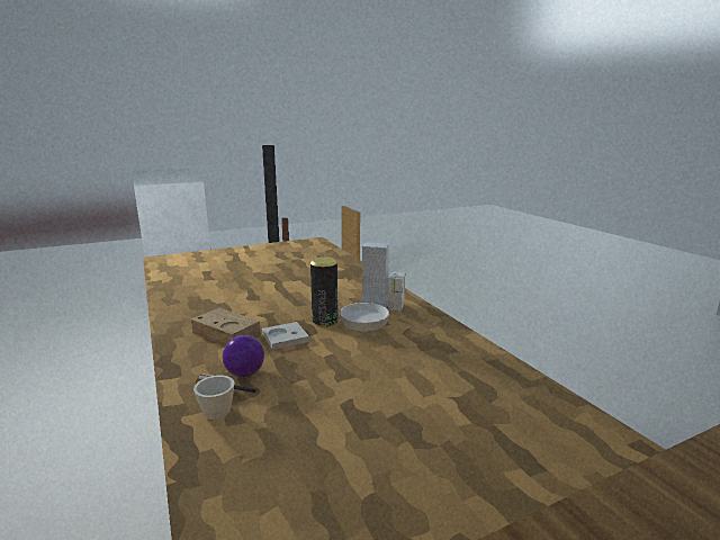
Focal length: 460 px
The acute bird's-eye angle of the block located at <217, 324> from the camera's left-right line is 34°.
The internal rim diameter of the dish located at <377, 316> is 98 millimetres.
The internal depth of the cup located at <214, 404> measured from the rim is 38 millimetres.
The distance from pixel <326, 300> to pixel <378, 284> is 133 millimetres.
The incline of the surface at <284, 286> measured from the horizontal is 0°.
